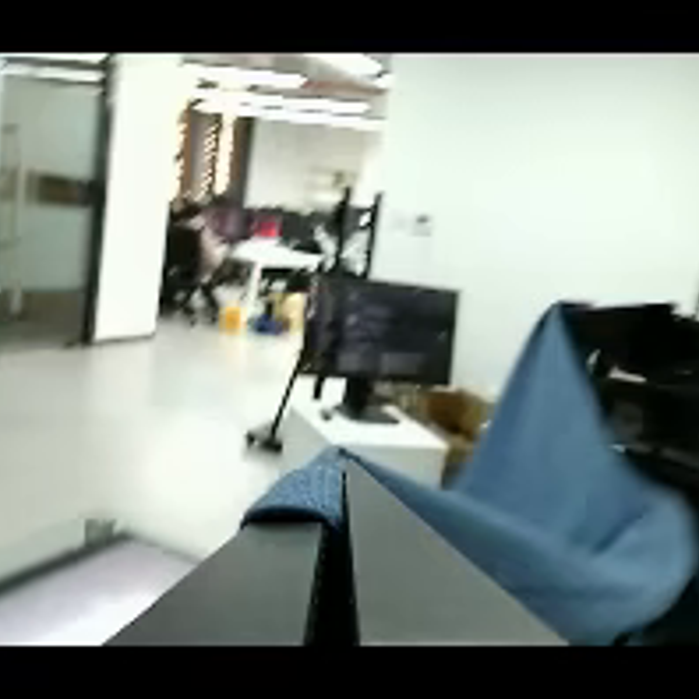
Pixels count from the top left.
**Question:** Is the spot at pixel (x=414, y=453) farther from the camera than the spot at pixel (x=400, y=580), or is it the other way around? Format: JSON
**Answer:** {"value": "spot at pixel (x=414, y=453)"}

**Question:** How far does the camera sit from the spot at pixel (x=337, y=365), in feet? A rough figure will do. Format: JSON
**Answer:** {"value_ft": 9}

**Question:** Give the depth of the spot at pixel (x=390, y=347) relative to the camera. Answer in feet. A rough figure will do. Format: JSON
**Answer:** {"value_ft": 10}

**Question:** how far away is the spot at pixel (x=411, y=298) from the camera in this shot
Answer in feet. A rough figure will do. Format: JSON
**Answer:** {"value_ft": 10}

